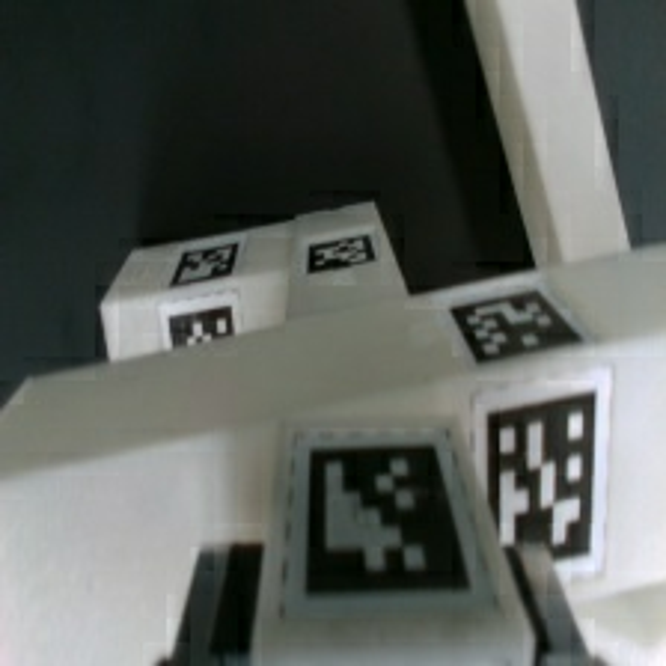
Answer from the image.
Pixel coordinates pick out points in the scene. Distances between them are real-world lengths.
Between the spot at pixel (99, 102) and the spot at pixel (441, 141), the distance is 12.3 cm.
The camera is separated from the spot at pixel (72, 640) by 8.6 cm.
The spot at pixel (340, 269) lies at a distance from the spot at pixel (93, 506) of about 7.1 cm.
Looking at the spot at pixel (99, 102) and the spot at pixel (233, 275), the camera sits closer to the spot at pixel (233, 275).
